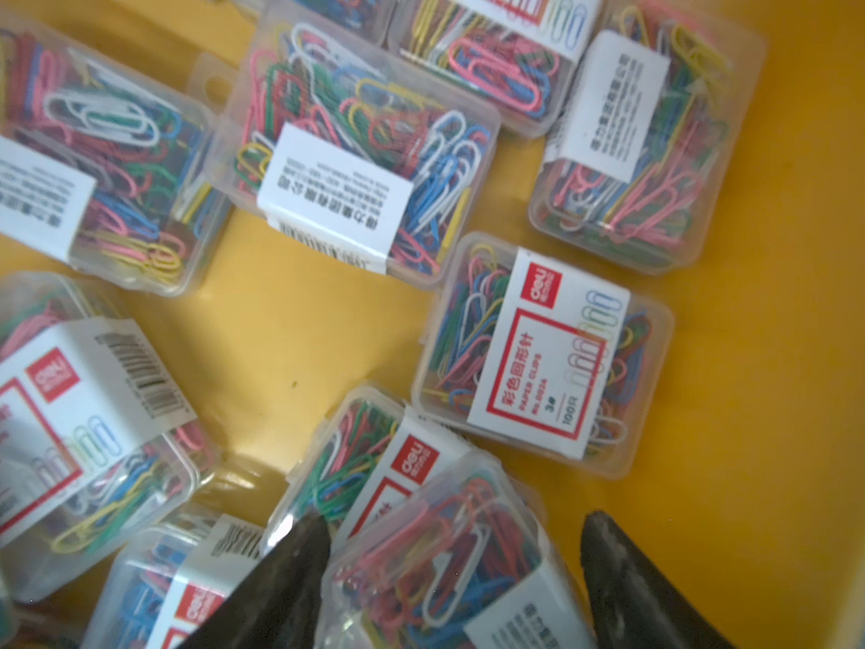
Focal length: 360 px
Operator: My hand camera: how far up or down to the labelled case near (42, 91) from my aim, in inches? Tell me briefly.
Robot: Just 3.8 inches up.
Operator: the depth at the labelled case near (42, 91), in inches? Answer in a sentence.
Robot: That's 3.6 inches.
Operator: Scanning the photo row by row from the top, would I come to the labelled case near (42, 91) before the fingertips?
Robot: Yes.
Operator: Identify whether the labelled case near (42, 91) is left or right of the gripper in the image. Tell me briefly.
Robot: Left, that's it.
